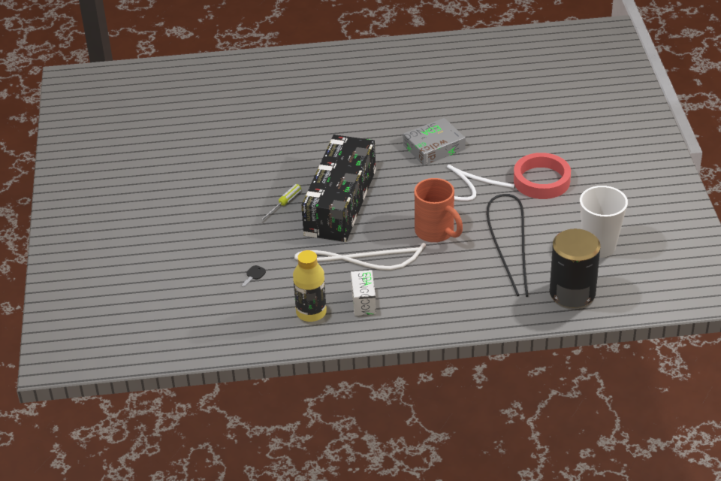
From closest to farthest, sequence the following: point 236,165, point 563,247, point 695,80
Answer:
point 563,247 < point 236,165 < point 695,80

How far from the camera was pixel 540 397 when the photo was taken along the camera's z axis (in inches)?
134.29

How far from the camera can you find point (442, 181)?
2547 mm

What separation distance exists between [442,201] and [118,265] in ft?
1.800

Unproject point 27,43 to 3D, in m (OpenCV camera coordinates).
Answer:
(-0.987, -0.582, 4.530)

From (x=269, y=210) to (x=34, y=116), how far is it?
5.943ft

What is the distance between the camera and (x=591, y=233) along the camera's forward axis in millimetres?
2397

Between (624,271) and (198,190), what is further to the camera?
(198,190)

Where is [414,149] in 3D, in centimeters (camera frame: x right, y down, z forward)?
(9.6, -16.3, 272.2)

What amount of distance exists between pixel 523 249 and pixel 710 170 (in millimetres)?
1606

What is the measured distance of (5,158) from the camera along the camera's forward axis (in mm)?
4121

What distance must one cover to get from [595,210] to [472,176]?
0.831 feet

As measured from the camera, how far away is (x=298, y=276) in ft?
7.791

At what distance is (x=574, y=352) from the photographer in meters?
3.512

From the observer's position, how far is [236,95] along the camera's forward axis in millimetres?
2889

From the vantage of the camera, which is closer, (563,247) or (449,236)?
(563,247)

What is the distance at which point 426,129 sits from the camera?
2745mm
